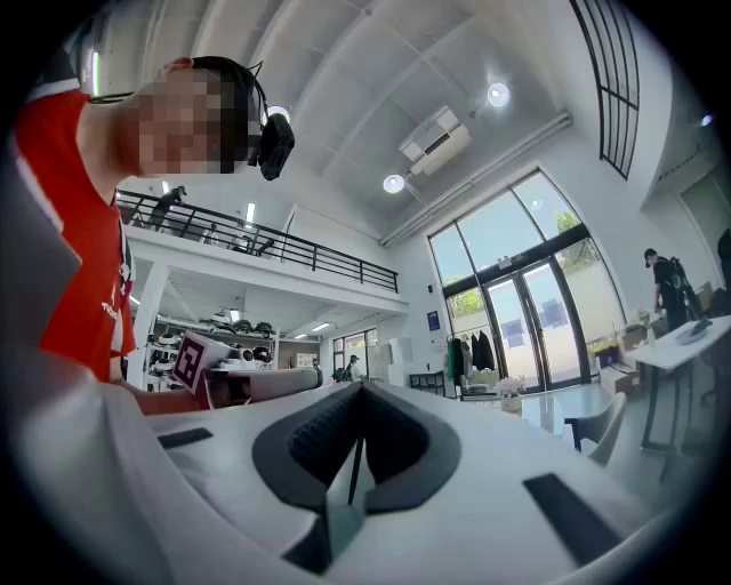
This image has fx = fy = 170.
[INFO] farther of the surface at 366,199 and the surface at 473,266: The surface at 366,199.
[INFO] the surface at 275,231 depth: 2.8 m.
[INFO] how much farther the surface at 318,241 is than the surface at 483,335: 0.9 m.
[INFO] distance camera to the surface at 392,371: 3.5 m.
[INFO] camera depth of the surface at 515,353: 2.3 m.
